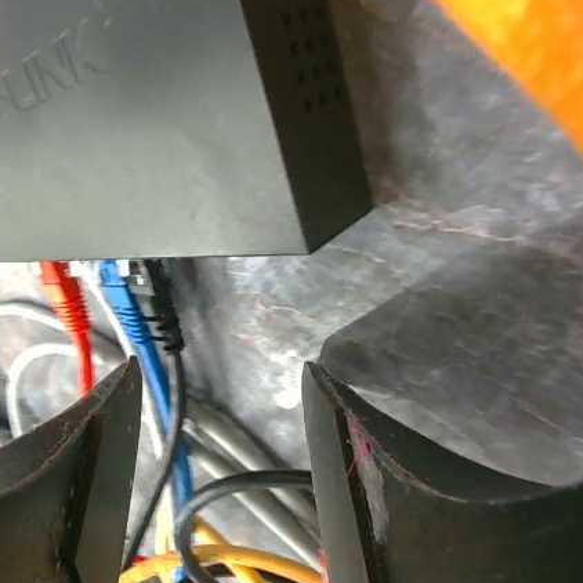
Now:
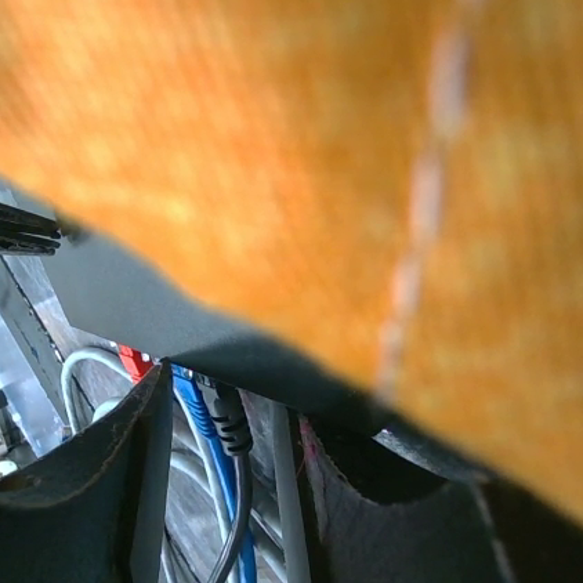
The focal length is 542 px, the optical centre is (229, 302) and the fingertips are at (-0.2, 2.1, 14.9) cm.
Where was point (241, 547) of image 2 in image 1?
[176, 457]
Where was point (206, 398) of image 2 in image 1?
[140, 300]
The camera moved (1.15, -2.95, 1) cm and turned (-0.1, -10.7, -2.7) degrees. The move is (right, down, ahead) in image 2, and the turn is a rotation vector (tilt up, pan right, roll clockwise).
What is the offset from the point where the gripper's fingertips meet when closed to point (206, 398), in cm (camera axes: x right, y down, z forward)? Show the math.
Match in image 1: (140, 300)
Lens distortion: small
Without the rotation = (140, 300) rotated by (0.1, 10.7, 2.7) degrees = (242, 297)
Shift in y = 297 - 398 = -101 px
Pixels from centre = 297 - 302 = -5 px
Depth = (focal length * move down - pixels from centre * move ahead) / shift = (542 * (-2.95) - (-5) * 1) / (-101) = (-1598.9 - (-5)) / (-101) = -1593.9 / (-101) = 15.8 cm
Right of the camera = (x - centre x) * depth / focal length = (206 - 229) * 15.8 / 542 = -0.7 cm
Down from the camera = (y - centre y) * depth / focal length = (398 - 302) * 15.8 / 542 = 2.8 cm
Offset = (right, down, depth) - fingertips = (-0.7, 2.8, 15.8) - (-0.2, 2.1, 14.9) = (-0.5, 0.7, 0.9) cm
Is that point where the fingertips would close? maybe
